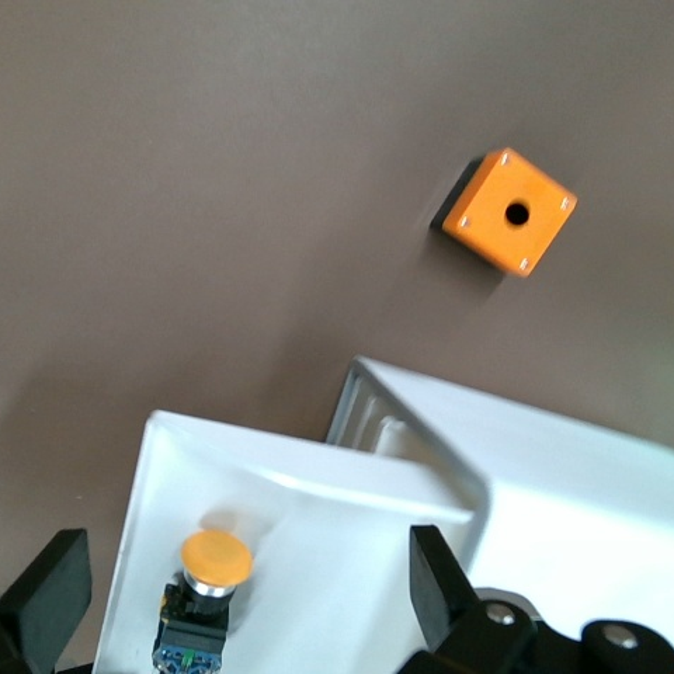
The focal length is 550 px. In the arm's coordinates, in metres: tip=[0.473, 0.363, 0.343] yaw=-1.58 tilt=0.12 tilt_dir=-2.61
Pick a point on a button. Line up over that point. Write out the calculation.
Button: at (214, 569)
Going straight down, the gripper lands at: (247, 325)
Gap right in the picture ~ -0.020 m
Gap up in the picture ~ -0.086 m
Picture right, in the arm's axes = (cos(yaw), sin(yaw)) = (cos(-1.58), sin(-1.58)) = (-0.009, -1.000)
Picture up, in the arm's axes = (-sin(yaw), cos(yaw)) = (1.000, -0.009)
Move = gap right * picture right + gap up * picture up = -0.020 * (-0.009, -1.000) + (-0.086) * (1.000, -0.009) = (-0.086, 0.021) m
New position = tip + move = (0.473, 0.363) + (-0.086, 0.021) = (0.387, 0.384) m
Distance to move = sqrt((-0.086)**2 + 0.021**2) = 0.089 m
Lined up before the move (within 0.02 m)? 0.089 >= 0.02, so no
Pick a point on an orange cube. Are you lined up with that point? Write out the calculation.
Orange cube: at (507, 211)
Going straight down, the gripper lands at: (247, 325)
Gap right in the picture ~ 0.214 m
Gap up in the picture ~ 0.099 m
Picture right, in the arm's axes = (cos(yaw), sin(yaw)) = (cos(-1.58), sin(-1.58)) = (-0.009, -1.000)
Picture up, in the arm's axes = (-sin(yaw), cos(yaw)) = (1.000, -0.009)
Move = gap right * picture right + gap up * picture up = 0.214 * (-0.009, -1.000) + 0.099 * (1.000, -0.009) = (0.097, -0.215) m
New position = tip + move = (0.473, 0.363) + (0.097, -0.215) = (0.570, 0.148) m
Distance to move = sqrt(0.097**2 + (-0.215)**2) = 0.236 m
Lined up (within 0.02 m)? 0.236 >= 0.02, so no
